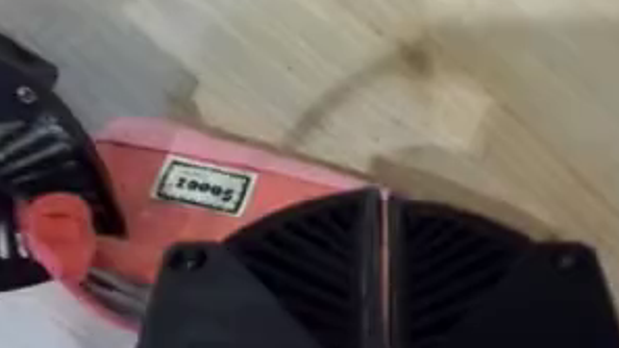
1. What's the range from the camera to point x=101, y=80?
approximately 13.5 in
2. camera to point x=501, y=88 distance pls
approximately 12.3 in
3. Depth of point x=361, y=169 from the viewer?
approximately 12.9 in
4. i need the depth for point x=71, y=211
approximately 9.5 in
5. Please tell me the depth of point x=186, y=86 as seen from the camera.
approximately 13.2 in
